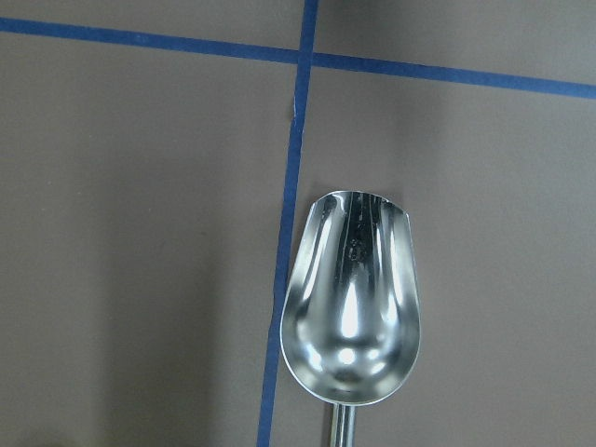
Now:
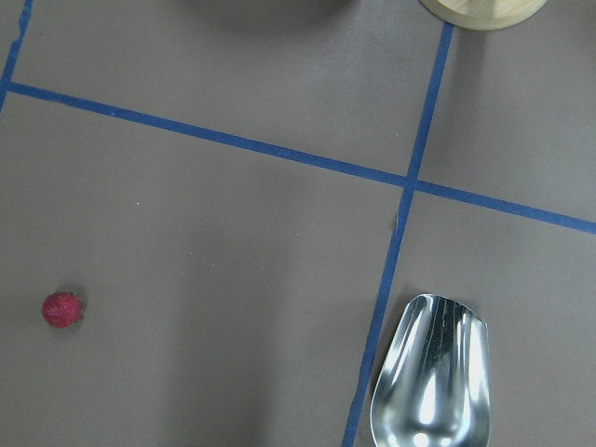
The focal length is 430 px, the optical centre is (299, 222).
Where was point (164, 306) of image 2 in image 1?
[32, 249]
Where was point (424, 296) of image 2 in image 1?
[332, 195]
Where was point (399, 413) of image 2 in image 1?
[319, 330]
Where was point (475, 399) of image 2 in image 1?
[401, 303]
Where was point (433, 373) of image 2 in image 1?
[352, 280]
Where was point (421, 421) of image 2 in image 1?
[344, 335]
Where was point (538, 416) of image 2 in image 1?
[479, 310]
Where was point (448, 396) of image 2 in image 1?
[371, 303]
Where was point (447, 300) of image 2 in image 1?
[362, 194]
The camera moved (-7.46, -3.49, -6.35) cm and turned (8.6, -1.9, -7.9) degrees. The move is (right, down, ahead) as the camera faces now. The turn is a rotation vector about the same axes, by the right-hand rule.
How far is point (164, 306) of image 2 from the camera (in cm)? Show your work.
Match in image 1: (32, 249)
Lens distortion: small
With the camera's turn undone = (32, 249) rotated by (-8.6, 1.9, 7.9) degrees = (42, 277)
Shift in x = 42 - 164 = -122 px
Pixels from centre = 42 - 299 = -257 px
Depth = (focal length * move right - pixels from centre * move ahead) / shift = (430 * (-7.46) - (-257) * (-6.35)) / (-122) = (-3207.8 - 1631.95) / (-122) = -4839.75 / (-122) = 39.7 cm
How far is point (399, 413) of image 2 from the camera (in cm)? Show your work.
Match in image 1: (319, 330)
Lens distortion: small
With the camera's turn undone = (319, 330) rotated by (-8.6, 1.9, 7.9) degrees = (314, 405)
Shift in x = 314 - 399 = -85 px
Pixels from centre = 314 - 299 = 15 px
Depth = (focal length * move right - pixels from centre * move ahead) / shift = (430 * (-7.46) - 15 * (-6.35)) / (-85) = (-3207.8 - (-95.25)) / (-85) = -3112.55 / (-85) = 36.6 cm
